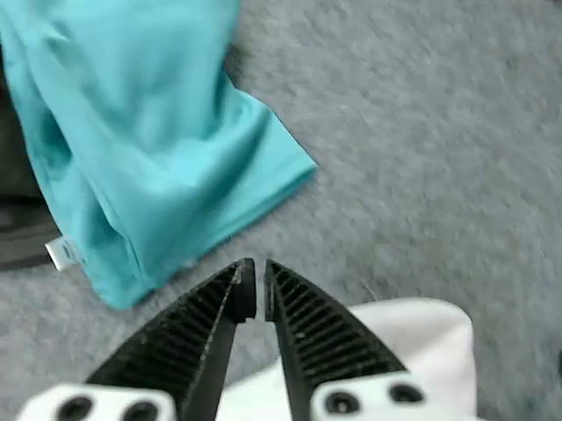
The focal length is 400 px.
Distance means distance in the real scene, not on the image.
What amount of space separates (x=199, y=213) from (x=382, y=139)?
13.0cm

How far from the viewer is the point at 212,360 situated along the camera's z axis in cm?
9.5

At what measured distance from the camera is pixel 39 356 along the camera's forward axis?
22.3cm

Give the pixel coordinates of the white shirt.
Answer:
[421, 343]

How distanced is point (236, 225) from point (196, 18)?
12.1 centimetres

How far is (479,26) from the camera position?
0.955 feet

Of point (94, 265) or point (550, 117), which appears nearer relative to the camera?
point (94, 265)

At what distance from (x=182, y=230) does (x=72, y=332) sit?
0.09m

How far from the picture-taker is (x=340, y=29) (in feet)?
0.93

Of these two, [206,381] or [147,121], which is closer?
[206,381]

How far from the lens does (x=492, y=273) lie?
0.25 m

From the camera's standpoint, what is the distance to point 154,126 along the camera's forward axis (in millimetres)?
218

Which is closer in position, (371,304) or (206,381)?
(206,381)

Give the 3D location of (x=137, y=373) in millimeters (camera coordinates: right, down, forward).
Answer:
(-27, 35, 82)

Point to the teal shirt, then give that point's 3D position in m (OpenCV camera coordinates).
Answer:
(150, 149), at (-0.065, -0.030, 0.216)

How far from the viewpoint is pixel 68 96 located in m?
0.19

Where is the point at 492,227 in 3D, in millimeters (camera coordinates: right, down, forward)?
(142, 14, 257)

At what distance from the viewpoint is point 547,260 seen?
255 mm

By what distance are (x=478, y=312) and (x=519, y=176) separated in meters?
0.10
